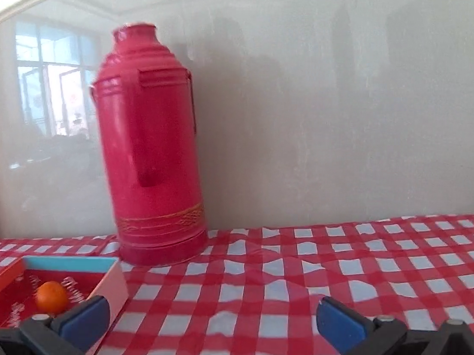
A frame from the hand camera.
(1) Were the red thermos flask exchanged with an item placed at the very middle of the picture, in which direction, right or left, would the item be carried?
Solution: left
(2) If the box at (6, 299) were pushed directly away from the centre of the photo, which way would it move in the image, left or right?
Solution: left
(3) To set a cup down right next to the red thermos flask, which side of the image should it go on, left or right?
Solution: left
(4) Seen through the back of a slide of this image, which side holds the box at (6, 299), left or right?
Solution: right
(5) A vertical line starts at the photo's centre and slides sideways. To reach a side edge without ever crossing the orange fruit at (51, 295), which way should it slide, left or right?
Solution: right
